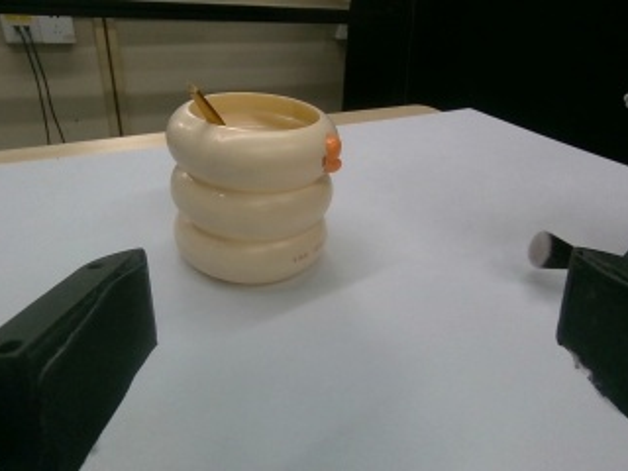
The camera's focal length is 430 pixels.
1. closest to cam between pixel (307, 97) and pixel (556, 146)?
Pixel (556, 146).
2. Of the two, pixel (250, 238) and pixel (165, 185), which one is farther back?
Pixel (165, 185).
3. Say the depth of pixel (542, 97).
About 1.155 m.
